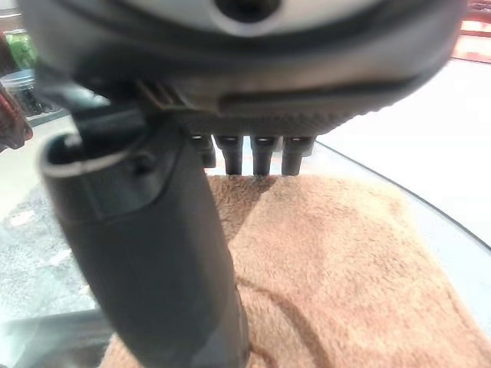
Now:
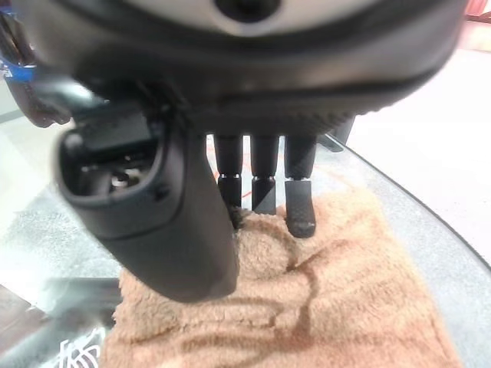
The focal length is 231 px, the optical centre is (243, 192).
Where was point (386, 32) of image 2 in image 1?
on the gripper
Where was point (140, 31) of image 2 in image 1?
on the gripper
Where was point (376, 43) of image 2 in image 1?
on the gripper
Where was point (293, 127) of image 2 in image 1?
on the gripper
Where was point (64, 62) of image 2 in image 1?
on the gripper
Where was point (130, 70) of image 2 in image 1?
on the gripper
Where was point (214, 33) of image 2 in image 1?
on the gripper
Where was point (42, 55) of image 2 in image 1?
on the gripper
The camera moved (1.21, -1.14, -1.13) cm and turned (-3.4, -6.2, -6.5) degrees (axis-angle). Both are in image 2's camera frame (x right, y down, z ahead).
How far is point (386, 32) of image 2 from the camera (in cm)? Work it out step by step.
Same point in image 1: it moves with the camera, so can't triangulate
Depth by eye ~ 4.1 cm
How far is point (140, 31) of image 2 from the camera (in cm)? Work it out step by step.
Same point in image 1: it moves with the camera, so can't triangulate
Depth by eye ~ 4.1 cm
